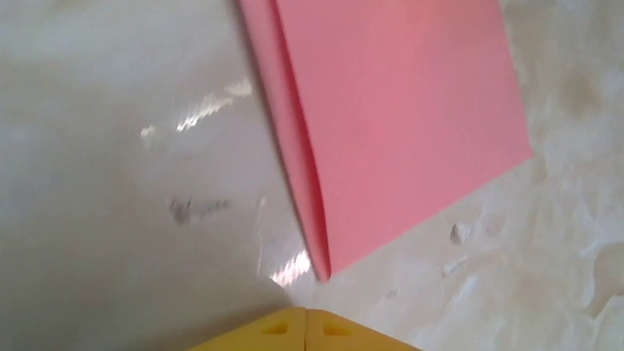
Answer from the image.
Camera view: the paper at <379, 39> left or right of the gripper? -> right
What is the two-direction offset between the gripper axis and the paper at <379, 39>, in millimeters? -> right by 19, then up by 58
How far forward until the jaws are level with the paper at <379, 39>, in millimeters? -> 43
